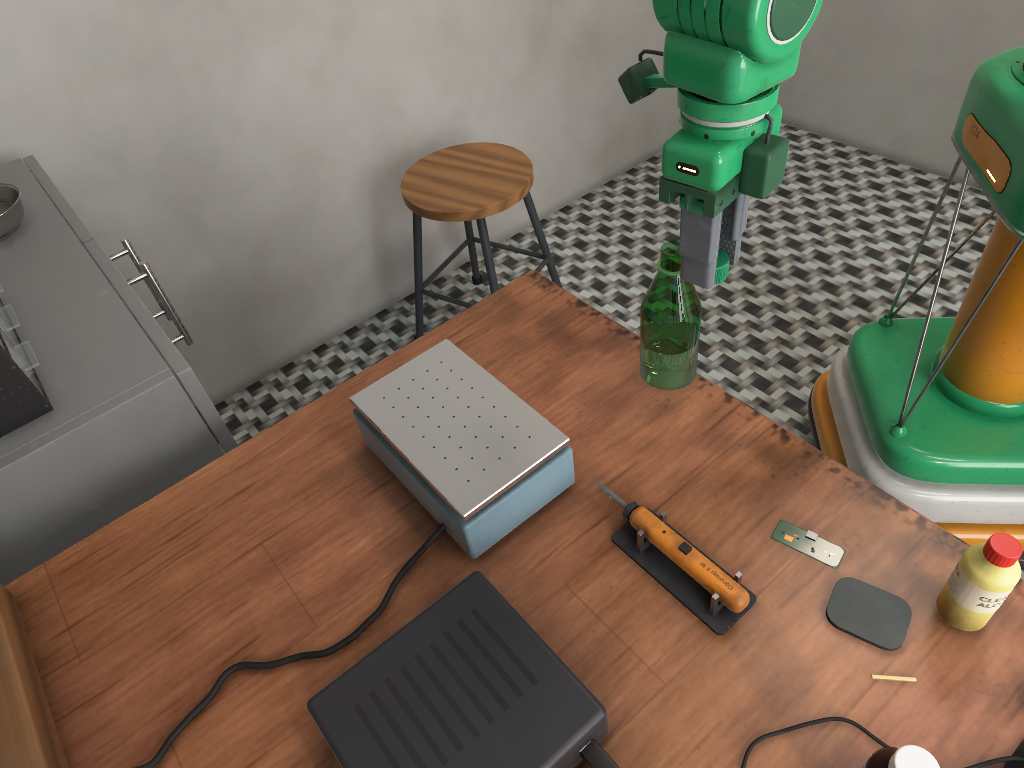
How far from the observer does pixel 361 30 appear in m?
1.696

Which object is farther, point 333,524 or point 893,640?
point 333,524

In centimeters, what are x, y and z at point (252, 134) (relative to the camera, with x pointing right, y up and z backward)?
(-59.5, 57.2, -165.8)

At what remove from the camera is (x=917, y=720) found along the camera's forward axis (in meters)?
0.538

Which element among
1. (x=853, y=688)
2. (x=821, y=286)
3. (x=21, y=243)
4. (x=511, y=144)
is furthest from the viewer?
(x=511, y=144)

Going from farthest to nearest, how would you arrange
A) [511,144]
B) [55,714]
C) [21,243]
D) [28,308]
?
[511,144] → [21,243] → [28,308] → [55,714]

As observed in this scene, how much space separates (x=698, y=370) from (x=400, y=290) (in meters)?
0.911

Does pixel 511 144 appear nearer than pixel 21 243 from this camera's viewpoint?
No

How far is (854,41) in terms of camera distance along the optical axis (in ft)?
7.569

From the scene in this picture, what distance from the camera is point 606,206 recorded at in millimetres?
2420

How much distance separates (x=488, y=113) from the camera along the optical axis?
2.051 meters

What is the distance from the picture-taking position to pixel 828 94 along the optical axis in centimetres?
247.1

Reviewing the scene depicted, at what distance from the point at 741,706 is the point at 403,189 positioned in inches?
56.09

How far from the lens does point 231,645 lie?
2.117 ft

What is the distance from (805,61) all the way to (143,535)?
2549mm

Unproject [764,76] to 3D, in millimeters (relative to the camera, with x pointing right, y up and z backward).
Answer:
(166, 203, -476)

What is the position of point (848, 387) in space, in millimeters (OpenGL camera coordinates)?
(677, -7, -1453)

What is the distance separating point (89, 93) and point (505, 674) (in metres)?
1.433

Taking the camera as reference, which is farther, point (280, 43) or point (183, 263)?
point (183, 263)

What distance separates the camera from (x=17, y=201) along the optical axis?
1.102 m

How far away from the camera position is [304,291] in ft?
6.438

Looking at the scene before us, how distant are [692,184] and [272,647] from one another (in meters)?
0.523

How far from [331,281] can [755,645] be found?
5.418ft
